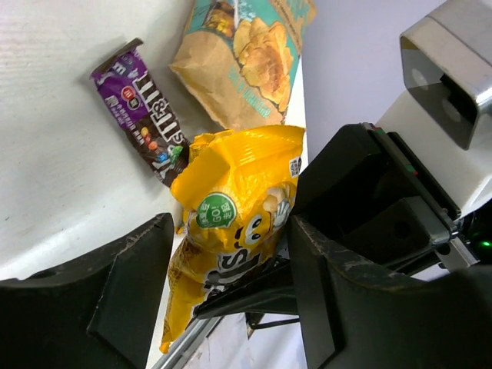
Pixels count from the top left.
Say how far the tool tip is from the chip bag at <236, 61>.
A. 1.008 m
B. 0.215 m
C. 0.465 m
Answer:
B.
